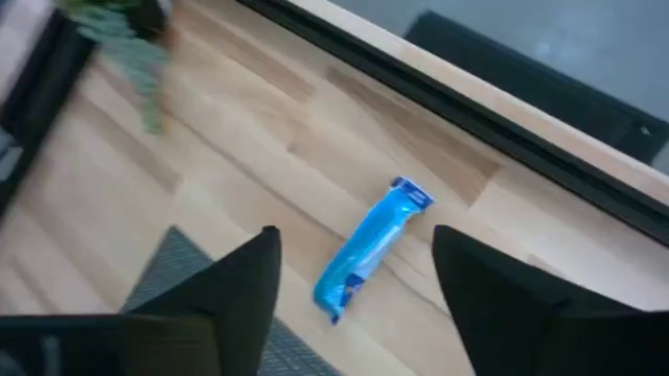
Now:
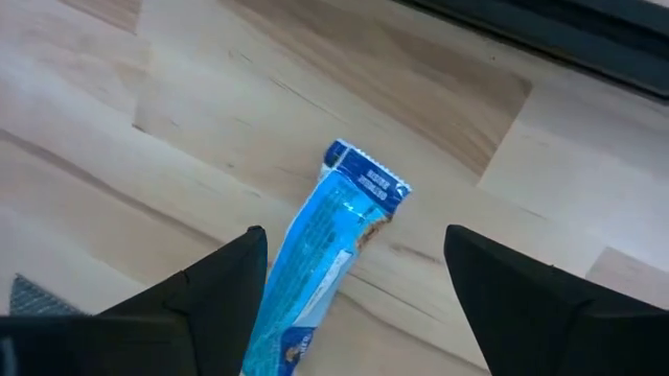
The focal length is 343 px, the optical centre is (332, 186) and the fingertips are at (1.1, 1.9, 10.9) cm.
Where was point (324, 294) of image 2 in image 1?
[375, 254]
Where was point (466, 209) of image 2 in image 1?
[459, 221]
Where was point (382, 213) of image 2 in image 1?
[419, 210]
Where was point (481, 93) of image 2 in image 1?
[475, 165]
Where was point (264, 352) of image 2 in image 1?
[334, 287]
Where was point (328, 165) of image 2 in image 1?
[392, 186]
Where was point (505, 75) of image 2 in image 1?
[488, 159]
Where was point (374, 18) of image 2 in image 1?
[428, 121]
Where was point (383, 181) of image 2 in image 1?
[422, 196]
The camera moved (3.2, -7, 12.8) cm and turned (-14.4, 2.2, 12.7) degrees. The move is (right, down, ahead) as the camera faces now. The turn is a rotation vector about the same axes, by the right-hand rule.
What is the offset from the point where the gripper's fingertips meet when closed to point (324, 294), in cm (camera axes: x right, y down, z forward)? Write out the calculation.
Same point in image 1: (375, 254)
Lens distortion: small
Without the rotation = (375, 254) rotated by (14.4, -2.2, -12.7) degrees = (365, 158)
Shift in y = 158 - 294 = -136 px
Pixels from centre = 158 - 186 = -28 px
Depth = (focal length * move down - pixels from centre * move ahead) / shift = (343 * (-7) - (-28) * 12.8) / (-136) = (-2401 - (-358.4)) / (-136) = -2042.6 / (-136) = 15.0 cm
Right of the camera = (x - centre x) * depth / focal length = (324 - 332) * 15.0 / 343 = -0.3 cm
Down from the camera = (y - centre y) * depth / focal length = (294 - 186) * 15.0 / 343 = 4.7 cm
From the fingertips = (right, down, depth) - fingertips = (-0.3, 4.7, 15.0) - (1.1, 1.9, 10.9) = (-1.4, 2.8, 4.1) cm
Between the fingers? no
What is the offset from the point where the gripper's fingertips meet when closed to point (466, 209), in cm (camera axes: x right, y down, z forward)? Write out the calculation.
Same point in image 1: (459, 221)
Lens distortion: small
Without the rotation = (459, 221) rotated by (14.4, -2.2, -12.7) degrees = (441, 107)
Shift in y = 107 - 209 = -102 px
Pixels from centre = 107 - 186 = -79 px
Depth = (focal length * move down - pixels from centre * move ahead) / shift = (343 * (-7) - (-79) * 12.8) / (-102) = (-2401 - (-1011.2)) / (-102) = -1389.8 / (-102) = 13.6 cm
Right of the camera = (x - centre x) * depth / focal length = (466 - 332) * 13.6 / 343 = 5.3 cm
Down from the camera = (y - centre y) * depth / focal length = (209 - 186) * 13.6 / 343 = 0.9 cm
From the fingertips = (right, down, depth) - fingertips = (5.3, 0.9, 13.6) - (1.1, 1.9, 10.9) = (4.2, -1.0, 2.7) cm
Between the fingers? no
